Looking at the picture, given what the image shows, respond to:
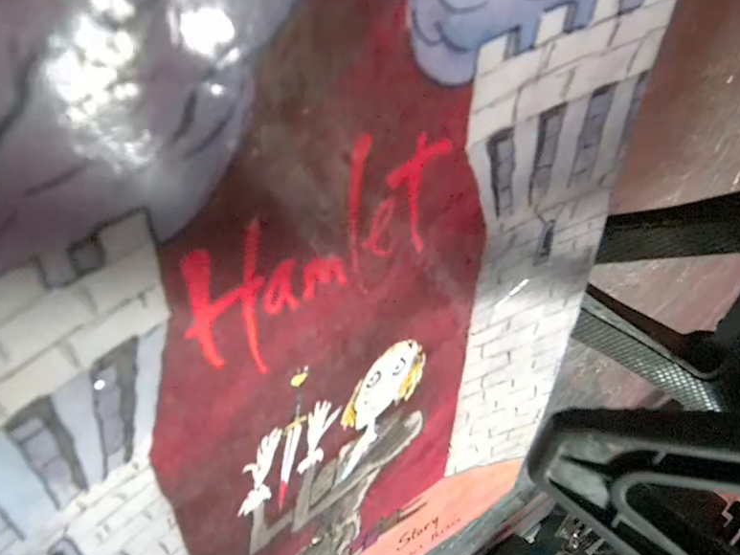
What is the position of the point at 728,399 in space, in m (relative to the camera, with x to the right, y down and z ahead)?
(0.088, 0.028, 0.174)

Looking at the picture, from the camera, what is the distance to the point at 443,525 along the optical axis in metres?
0.213

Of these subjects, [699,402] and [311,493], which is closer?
[311,493]

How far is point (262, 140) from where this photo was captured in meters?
0.066

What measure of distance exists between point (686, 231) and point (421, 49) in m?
0.108

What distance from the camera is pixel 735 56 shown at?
18.5cm

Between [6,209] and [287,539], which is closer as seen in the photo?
[6,209]

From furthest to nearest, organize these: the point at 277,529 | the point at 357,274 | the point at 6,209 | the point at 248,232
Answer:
the point at 277,529
the point at 357,274
the point at 248,232
the point at 6,209

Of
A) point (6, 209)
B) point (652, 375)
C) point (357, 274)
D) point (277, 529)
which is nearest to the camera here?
point (6, 209)

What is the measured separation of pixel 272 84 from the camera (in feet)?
0.206

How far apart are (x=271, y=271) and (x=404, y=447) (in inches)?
3.15

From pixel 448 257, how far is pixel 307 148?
0.042 meters

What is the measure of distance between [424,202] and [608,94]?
0.039 meters

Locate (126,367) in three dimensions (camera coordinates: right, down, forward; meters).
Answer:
(-0.028, 0.010, 0.071)

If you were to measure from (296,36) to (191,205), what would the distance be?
0.019 meters

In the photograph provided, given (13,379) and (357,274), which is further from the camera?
(357,274)

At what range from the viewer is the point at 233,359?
0.276ft

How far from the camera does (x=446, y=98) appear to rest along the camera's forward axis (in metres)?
0.082

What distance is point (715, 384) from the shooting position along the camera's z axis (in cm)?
17.4

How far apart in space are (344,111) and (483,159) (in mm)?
32

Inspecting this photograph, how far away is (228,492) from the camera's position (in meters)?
0.104

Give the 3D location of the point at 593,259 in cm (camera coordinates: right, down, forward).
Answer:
(4.8, -0.4, 15.0)

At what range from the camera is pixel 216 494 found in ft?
0.332
